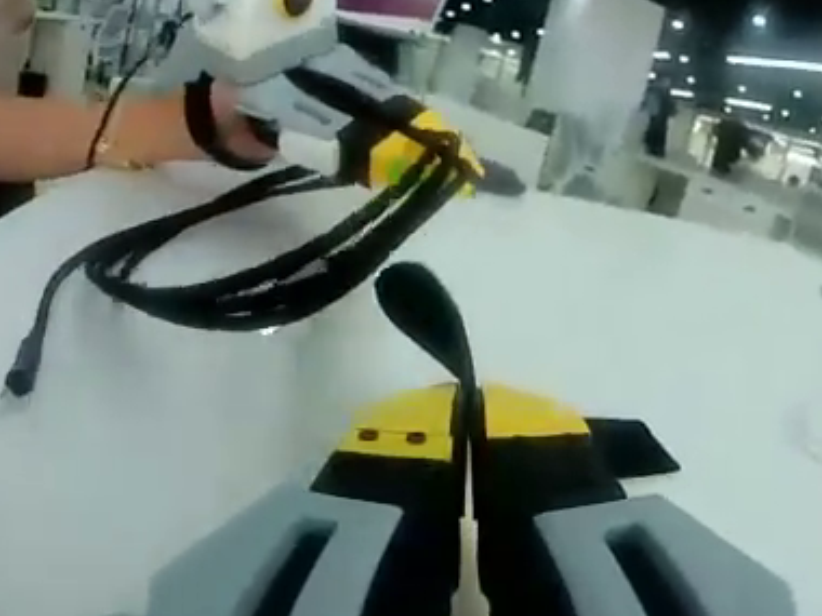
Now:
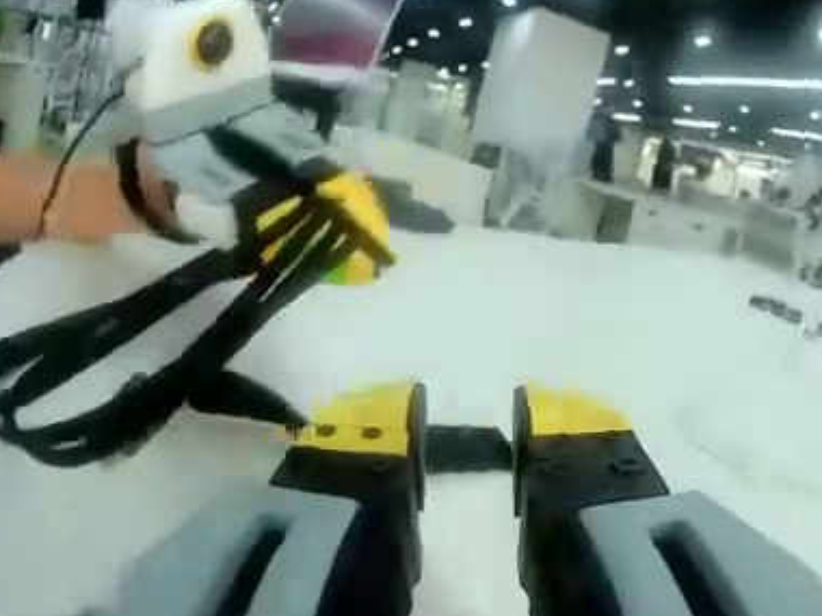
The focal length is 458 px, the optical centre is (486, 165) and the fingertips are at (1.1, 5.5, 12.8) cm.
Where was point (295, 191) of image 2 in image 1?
[391, 127]
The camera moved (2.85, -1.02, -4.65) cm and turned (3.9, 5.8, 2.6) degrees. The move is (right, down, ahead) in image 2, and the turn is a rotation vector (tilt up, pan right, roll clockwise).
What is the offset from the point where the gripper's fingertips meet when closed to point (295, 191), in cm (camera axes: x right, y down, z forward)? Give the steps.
In image 1: (391, 127)
Lens distortion: too large to triangulate
Depth by eye ≈ 19.4 cm
Right of the camera ≈ -8.6 cm
Down from the camera ≈ 1.2 cm
Offset = (right, down, depth) - fingertips = (-8.6, 1.2, 19.4) - (1.1, 5.5, 12.8) = (-9.7, -4.3, 6.6) cm
If I closed now, would that point be between the fingertips? no
